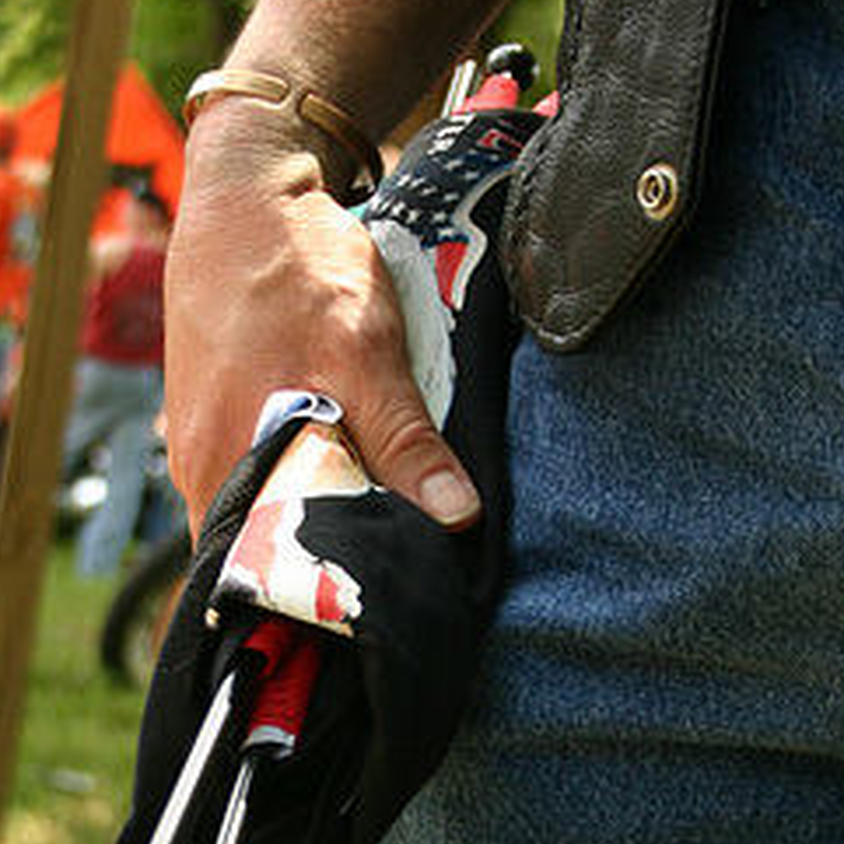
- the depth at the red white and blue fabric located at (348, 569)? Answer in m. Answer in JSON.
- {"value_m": 1.272}
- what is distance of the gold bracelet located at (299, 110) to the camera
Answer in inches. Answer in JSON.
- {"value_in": 54.1}
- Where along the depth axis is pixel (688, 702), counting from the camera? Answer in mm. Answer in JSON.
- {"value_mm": 1294}
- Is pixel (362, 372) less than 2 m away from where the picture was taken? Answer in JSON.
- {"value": true}
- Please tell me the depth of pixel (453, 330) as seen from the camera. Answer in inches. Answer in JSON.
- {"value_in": 52.9}
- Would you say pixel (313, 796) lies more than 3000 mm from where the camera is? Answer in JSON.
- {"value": false}
